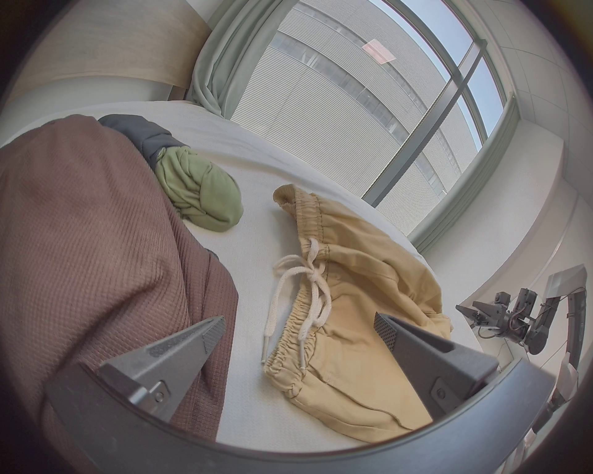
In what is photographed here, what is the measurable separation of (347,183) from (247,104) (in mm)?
972

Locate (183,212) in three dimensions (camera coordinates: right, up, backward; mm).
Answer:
(-119, 26, -146)

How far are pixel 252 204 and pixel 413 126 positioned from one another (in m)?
1.614

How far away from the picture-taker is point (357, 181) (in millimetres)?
1301

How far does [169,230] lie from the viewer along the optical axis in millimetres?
102

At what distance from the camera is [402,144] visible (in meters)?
1.113

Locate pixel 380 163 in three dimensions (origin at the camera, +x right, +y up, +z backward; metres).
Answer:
(0.736, 0.645, -1.215)

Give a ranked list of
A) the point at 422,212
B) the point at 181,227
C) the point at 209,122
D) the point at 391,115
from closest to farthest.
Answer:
the point at 181,227
the point at 209,122
the point at 391,115
the point at 422,212

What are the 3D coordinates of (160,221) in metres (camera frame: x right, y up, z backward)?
(-0.102, 0.012, -0.098)

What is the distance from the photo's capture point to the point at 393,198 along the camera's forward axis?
132.3cm

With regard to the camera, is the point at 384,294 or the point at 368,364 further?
the point at 384,294

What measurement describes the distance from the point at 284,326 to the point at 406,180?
1.610 meters

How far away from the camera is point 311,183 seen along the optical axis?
531 mm

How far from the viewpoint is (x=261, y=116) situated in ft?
2.932

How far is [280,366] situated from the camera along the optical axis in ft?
0.294

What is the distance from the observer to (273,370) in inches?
3.38

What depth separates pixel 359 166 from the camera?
1219 millimetres

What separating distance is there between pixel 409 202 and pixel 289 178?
1.491 m

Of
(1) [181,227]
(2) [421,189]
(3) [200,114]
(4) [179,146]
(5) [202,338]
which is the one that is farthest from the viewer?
(2) [421,189]

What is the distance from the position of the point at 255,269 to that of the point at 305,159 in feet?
3.802

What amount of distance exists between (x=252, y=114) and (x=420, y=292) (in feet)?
4.002

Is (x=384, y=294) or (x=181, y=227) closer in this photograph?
(x=181, y=227)

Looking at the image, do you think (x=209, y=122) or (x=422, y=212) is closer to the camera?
(x=209, y=122)
